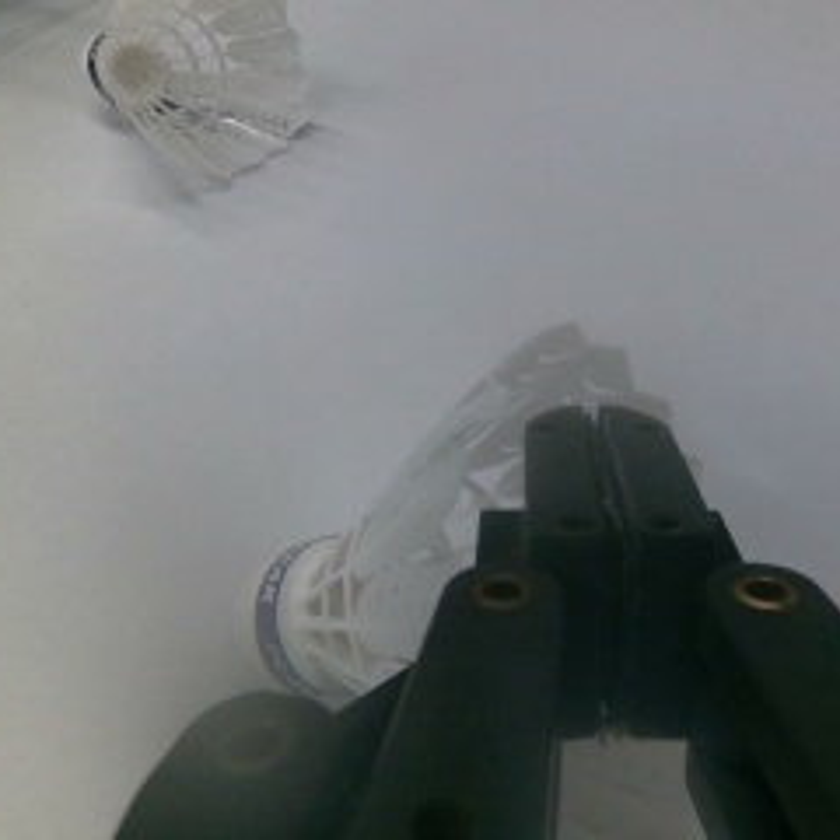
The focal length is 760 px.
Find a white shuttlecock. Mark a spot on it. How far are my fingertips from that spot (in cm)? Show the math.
Where the fingertips would meet: pixel (584, 463), depth ≈ 11.2 cm
White shuttlecock: pixel (194, 61), depth ≈ 25.5 cm
Forward = object depth - fingertip depth = 25.5 - 11.2 = 14.3 cm
Right of the fingertips ≈ -12.0 cm
Down from the fingertips ≈ -12.7 cm
Total distance = sqrt(forward^2 + right^2 + down^2) = sqrt(14.3^2 + (-12.0)^2 + (-12.7)^2) = 22.6 cm
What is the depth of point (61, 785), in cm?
12.8
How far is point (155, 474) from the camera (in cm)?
17.0
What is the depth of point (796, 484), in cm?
16.2
